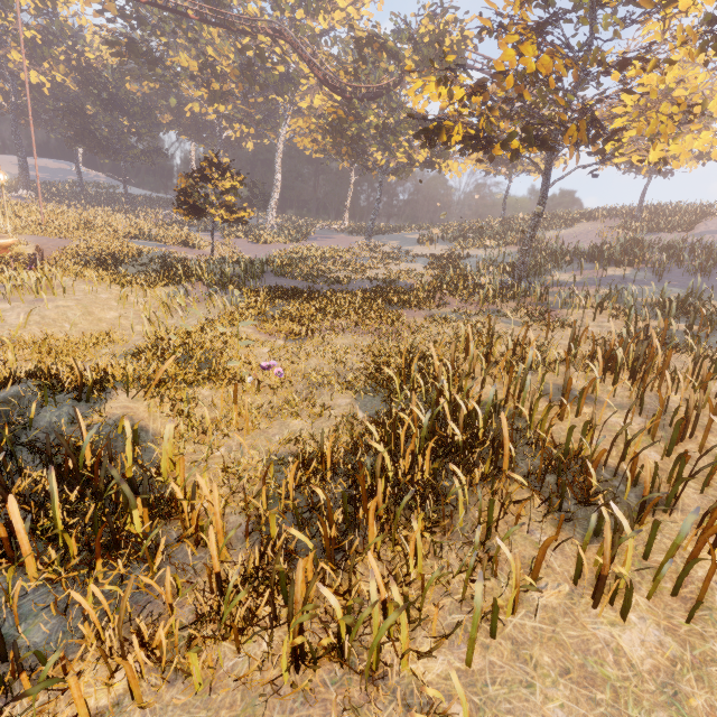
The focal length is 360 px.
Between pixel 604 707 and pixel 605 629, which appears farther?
pixel 605 629

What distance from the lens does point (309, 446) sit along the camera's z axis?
24.0 feet

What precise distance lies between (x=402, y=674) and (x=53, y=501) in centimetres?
461

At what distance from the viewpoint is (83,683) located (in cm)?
343

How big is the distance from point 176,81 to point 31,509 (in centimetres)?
5751

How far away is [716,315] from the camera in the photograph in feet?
43.9

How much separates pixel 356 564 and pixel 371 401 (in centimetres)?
459

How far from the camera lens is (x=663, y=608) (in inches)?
160

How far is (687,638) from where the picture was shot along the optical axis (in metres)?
3.78

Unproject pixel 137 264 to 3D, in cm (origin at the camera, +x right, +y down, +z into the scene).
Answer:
(-1435, -607, 2325)

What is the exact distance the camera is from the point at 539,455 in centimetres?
660

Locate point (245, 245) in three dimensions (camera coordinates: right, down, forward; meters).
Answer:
(-11.47, -11.47, 36.53)

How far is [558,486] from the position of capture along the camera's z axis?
5.62m

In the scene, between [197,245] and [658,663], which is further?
[197,245]

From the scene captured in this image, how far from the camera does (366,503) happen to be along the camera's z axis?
514 cm

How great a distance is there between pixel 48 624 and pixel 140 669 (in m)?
1.35

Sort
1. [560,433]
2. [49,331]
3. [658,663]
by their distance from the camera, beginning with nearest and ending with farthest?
[658,663]
[560,433]
[49,331]

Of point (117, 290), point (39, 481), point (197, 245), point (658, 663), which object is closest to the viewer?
point (658, 663)

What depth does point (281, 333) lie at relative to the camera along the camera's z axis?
13523mm

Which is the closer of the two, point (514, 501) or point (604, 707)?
point (604, 707)

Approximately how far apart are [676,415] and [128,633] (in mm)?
10260

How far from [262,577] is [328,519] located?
3.58 ft

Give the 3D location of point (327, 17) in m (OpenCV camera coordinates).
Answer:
(-3.72, -41.16, 43.25)
